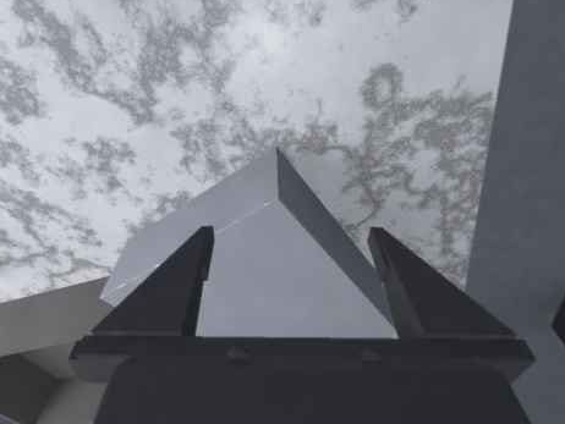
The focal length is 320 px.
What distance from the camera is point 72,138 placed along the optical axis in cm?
22.0

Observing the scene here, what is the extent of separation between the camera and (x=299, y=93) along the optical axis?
206mm

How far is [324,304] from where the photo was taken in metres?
0.252

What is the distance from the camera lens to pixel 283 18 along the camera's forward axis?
17.8 cm

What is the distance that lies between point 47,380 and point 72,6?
476 mm

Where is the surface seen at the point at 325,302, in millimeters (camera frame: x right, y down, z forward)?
(31, 66, 250)

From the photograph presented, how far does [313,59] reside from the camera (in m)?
0.193

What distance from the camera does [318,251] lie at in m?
0.213

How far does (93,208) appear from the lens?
262 millimetres

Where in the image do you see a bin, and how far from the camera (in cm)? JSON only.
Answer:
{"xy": [22, 376], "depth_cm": 40.4}

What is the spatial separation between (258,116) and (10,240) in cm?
25.6

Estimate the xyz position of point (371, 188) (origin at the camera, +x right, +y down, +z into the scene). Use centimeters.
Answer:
(6.8, -1.9, 25.9)

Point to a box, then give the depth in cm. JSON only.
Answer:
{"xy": [265, 260], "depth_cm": 21.8}

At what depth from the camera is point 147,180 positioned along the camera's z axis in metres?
0.245
